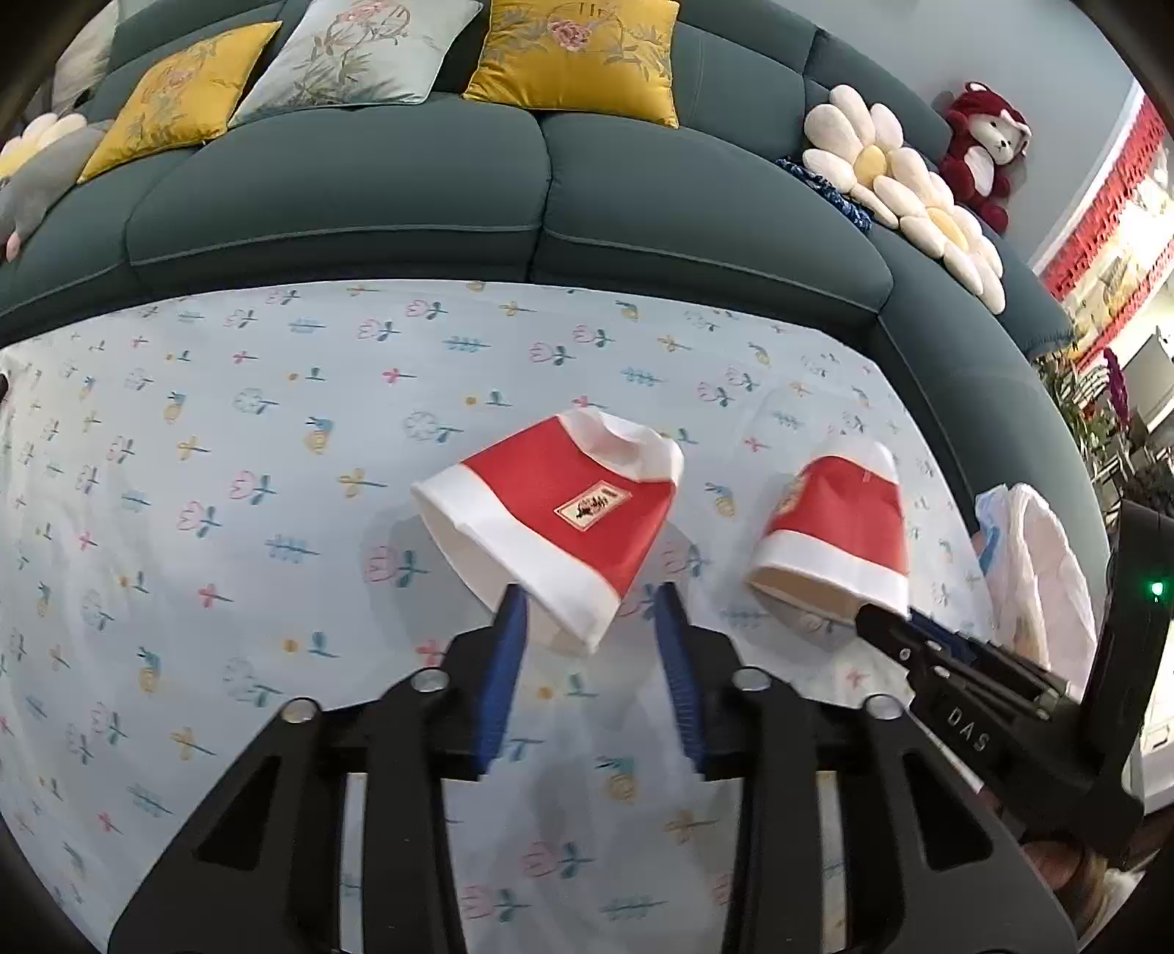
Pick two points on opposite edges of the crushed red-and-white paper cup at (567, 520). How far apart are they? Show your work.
True span ≈ 7.0 cm
Edge pixels: (459, 463), (642, 560)
Span in pixels = sqrt((642 - 459)^2 + (560 - 463)^2) = 207 px
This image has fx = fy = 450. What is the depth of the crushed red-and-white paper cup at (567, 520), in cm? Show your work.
Distance = focal length * true span / span in pixels = 450 * 7.0 / 207 = 15.2 cm
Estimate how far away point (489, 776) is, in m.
0.131
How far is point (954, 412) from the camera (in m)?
0.582
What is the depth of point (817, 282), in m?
0.675
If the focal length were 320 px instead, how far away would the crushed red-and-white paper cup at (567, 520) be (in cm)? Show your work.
Distance = focal length * true span / span in pixels = 320 * 7.0 / 207 = 10.8 cm
